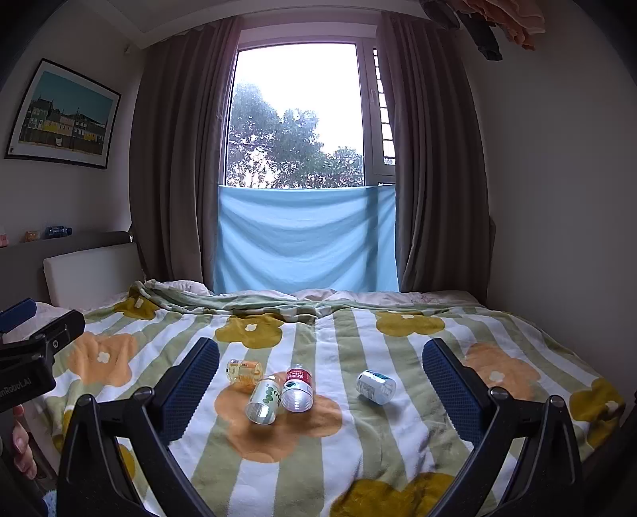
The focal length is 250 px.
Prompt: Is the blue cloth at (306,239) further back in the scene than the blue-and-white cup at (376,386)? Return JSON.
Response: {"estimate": true}

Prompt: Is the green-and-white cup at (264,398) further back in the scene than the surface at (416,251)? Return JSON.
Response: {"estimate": false}

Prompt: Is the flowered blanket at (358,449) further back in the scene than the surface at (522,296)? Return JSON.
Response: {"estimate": false}

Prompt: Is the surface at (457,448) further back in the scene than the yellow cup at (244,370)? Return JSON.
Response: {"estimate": false}

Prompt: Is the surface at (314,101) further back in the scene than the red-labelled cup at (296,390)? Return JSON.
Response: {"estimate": true}

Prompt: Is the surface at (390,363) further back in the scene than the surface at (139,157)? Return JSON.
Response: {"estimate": false}

